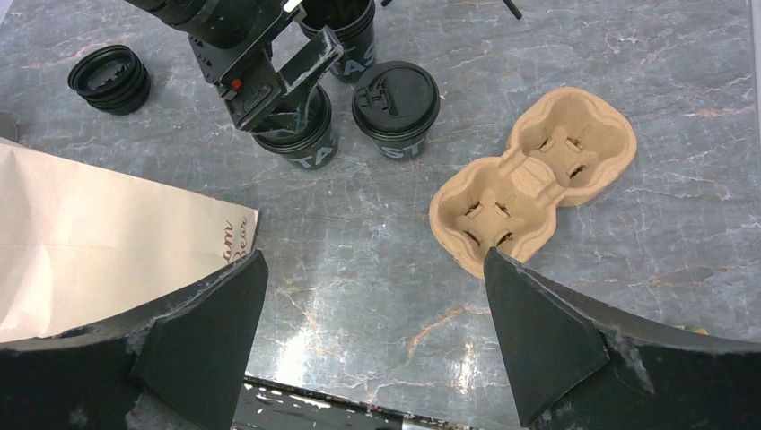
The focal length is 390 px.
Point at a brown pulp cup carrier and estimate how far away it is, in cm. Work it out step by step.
Location: (572, 142)
Edges: (451, 254), (610, 106)
Apparent span = sqrt((610 - 451)^2 + (254 - 106)^2) = 217 px
Physical span ≈ 21.6 cm
Distance from the camera = focal length * physical span / apparent span = 390 * 21.6 / 217 = 38.8 cm
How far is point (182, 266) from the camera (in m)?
0.346
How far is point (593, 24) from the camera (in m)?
0.493
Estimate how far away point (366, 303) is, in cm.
43.5
